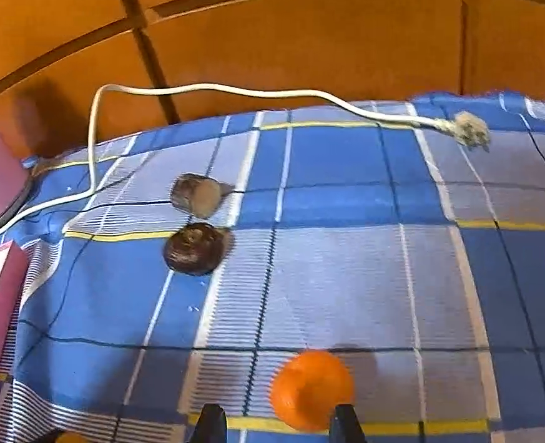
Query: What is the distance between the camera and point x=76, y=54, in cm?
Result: 44.8
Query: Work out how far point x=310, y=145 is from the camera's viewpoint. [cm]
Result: 37.9
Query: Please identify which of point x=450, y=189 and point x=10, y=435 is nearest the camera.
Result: point x=10, y=435
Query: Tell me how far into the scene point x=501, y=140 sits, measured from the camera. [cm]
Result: 35.1
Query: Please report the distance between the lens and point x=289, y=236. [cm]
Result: 28.8
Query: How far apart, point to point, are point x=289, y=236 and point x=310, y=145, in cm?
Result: 13.0
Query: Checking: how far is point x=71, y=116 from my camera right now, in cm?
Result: 51.1
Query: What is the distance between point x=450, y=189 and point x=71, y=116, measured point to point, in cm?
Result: 51.3
